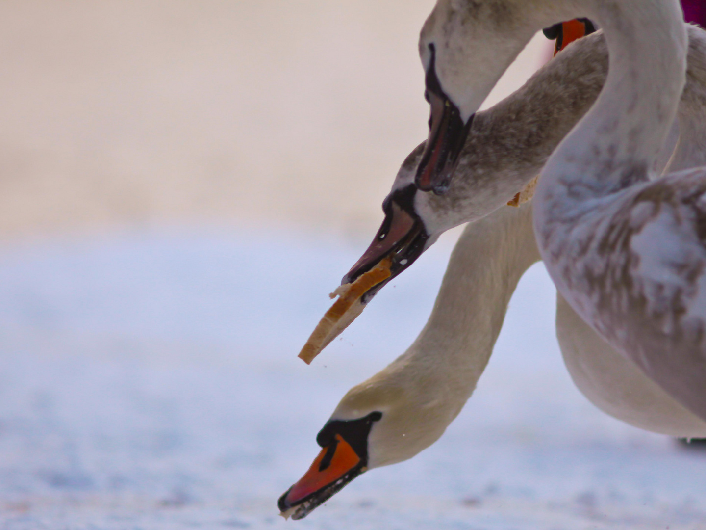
Can I get the width of the piece of bread near column 344, row 309? No need to be exact. -> 0.02 m
For this image, determine the depth of the piece of bread near column 344, row 309. No need to be exact. -> 0.77 m
The piece of bread near column 344, row 309: how long? No need to be exact. -> 0.09 m
